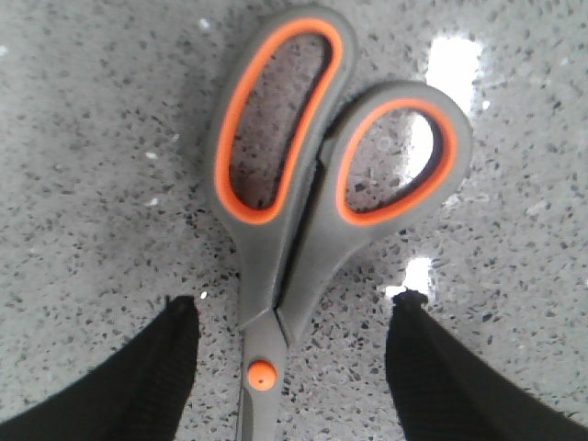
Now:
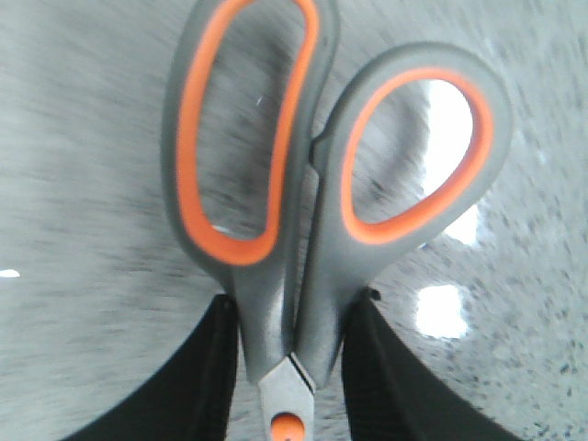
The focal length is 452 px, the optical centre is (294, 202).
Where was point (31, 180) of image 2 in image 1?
out of view
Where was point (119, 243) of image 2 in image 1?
[45, 163]
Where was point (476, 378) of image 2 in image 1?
hidden
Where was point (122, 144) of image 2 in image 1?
[50, 55]
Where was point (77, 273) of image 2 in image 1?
[0, 191]
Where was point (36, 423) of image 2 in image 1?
out of view
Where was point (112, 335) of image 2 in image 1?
[36, 259]
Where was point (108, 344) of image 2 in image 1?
[32, 267]
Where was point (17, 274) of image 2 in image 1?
out of view
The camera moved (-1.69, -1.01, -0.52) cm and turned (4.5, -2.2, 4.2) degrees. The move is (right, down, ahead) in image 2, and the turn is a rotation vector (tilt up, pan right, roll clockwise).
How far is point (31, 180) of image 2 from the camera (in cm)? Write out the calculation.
In image 1: out of view, so can't triangulate
Estimated depth ≈ 17.2 cm
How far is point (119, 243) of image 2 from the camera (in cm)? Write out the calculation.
In image 1: (45, 163)
Lens distortion: small
Corrected for the turn = (45, 163) rotated by (-4.5, 2.2, -4.2) degrees = (67, 216)
Disparity in x = 67 - 119 = -52 px
Pixels from centre = 67 - 294 = -227 px
Depth = (focal length * move right - pixels from centre * move ahead) / disparity = (452 * (-1.69) - (-227) * (-0.52)) / (-52) = (-763.88 - 118.04) / (-52) = -881.92 / (-52) = 17.0 cm
